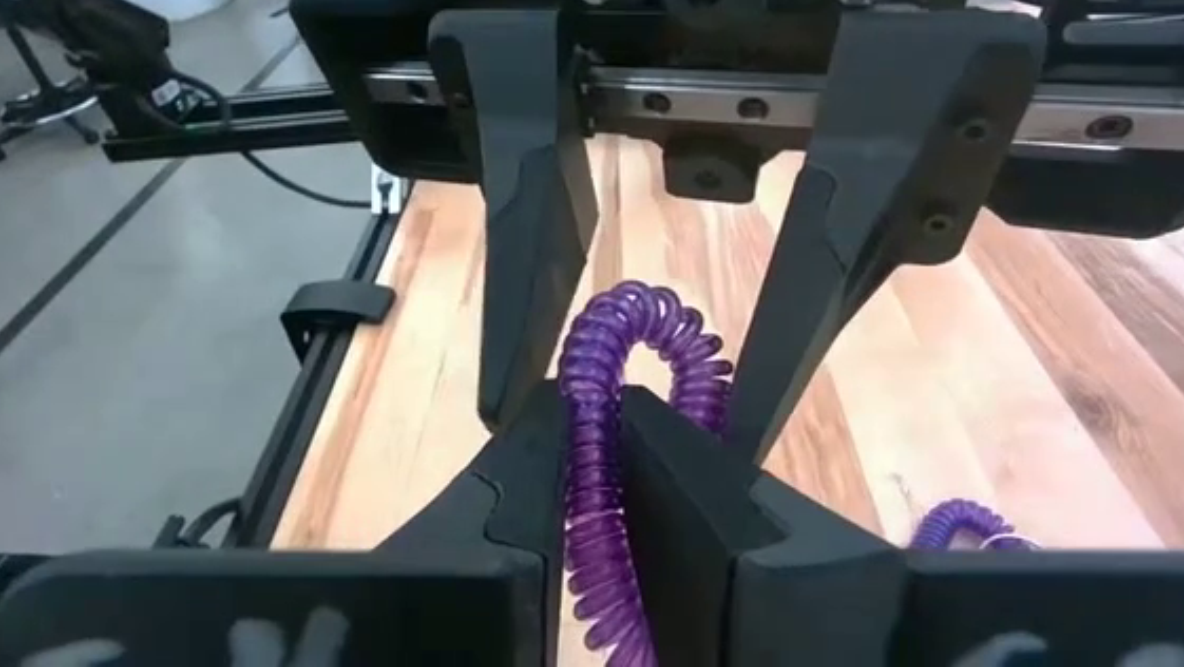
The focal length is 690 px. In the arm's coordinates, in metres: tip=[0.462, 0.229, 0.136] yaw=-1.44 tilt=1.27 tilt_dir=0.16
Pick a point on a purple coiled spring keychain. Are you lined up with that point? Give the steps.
Purple coiled spring keychain: pixel (634, 315)
Where the gripper would land, going straight down: (594, 407)
Offset right in the image ≈ 0.008 m
Offset up in the image ≈ 0.012 m
Image right, in the arm's axes = (cos(yaw), sin(yaw)) = (cos(-1.44), sin(-1.44)) = (0.130, -0.991)
Image up, in the arm's axes = (-sin(yaw), cos(yaw)) = (0.991, 0.130)
Move = offset right × image right + offset up × image up = 0.008 × (0.130, -0.991) + 0.012 × (0.991, 0.130) = (0.013, -0.006) m
New position = tip + move = (0.462, 0.229) + (0.013, -0.006) = (0.475, 0.223) m
Distance to move = √(0.013² + (-0.006)²) = 0.014 m
Lined up (within 0.02 m)? 0.014 < 0.02, so yes
